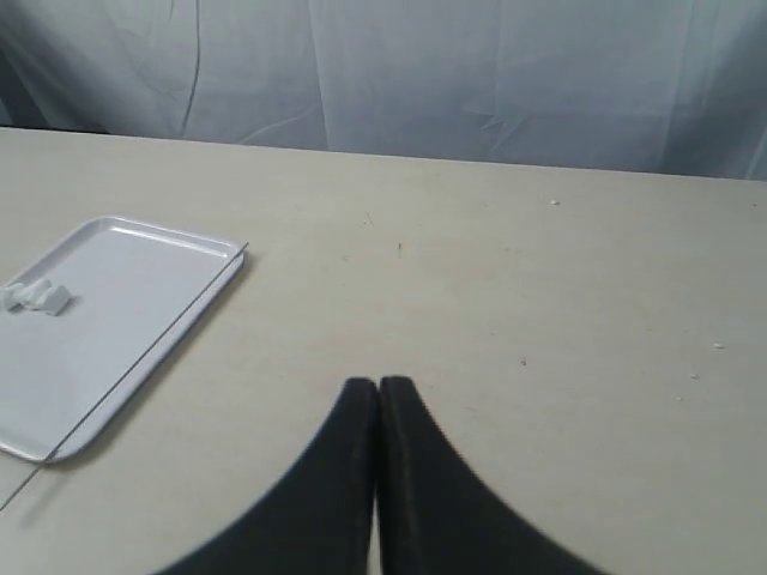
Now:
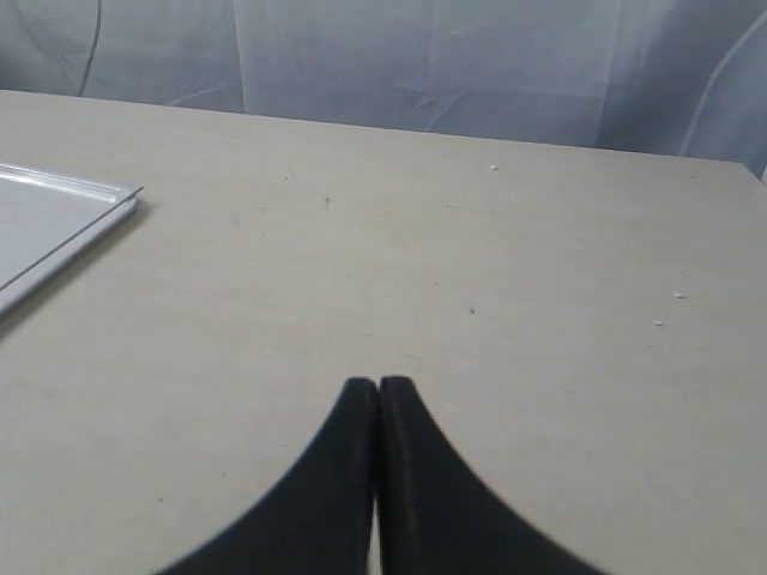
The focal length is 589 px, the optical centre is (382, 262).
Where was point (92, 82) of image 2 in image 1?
[194, 115]
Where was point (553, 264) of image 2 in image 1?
[600, 312]
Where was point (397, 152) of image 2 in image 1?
[463, 189]
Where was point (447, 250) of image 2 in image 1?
[504, 299]
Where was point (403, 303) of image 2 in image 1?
[463, 355]
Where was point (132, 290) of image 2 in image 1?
[245, 344]
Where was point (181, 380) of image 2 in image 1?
[287, 428]
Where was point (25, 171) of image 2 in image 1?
[153, 229]
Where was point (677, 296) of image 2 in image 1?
[715, 346]
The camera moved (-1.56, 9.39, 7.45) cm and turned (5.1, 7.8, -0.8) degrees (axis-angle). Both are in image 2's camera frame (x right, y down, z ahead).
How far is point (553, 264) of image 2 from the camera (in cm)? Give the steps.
Match in image 1: (600, 312)
Lens distortion: small
With the camera's turn undone = (600, 312) rotated by (-5.1, -7.8, 0.8) degrees = (514, 365)
Parallax in y = 365 - 264 = 101 px
Pixels from centre = 365 - 262 = 103 px
Depth = (focal length * move down - pixels from centre * move ahead) / parallax = (589 * 9.39 - 103 * 7.45) / 101 = (5530.71 - 767.35) / 101 = 4763.36 / 101 = 47.2 cm
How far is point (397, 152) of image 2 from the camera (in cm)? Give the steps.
Match in image 1: (463, 189)
Lens distortion: small
With the camera's turn undone = (463, 189) rotated by (-5.1, -7.8, 0.8) degrees = (383, 243)
Parallax in y = 243 - 152 = 91 px
Pixels from centre = 243 - 262 = -19 px
Depth = (focal length * move down - pixels from centre * move ahead) / parallax = (589 * 9.39 - (-19) * 7.45) / 91 = (5530.71 - (-141.55)) / 91 = 5672.26 / 91 = 62.3 cm
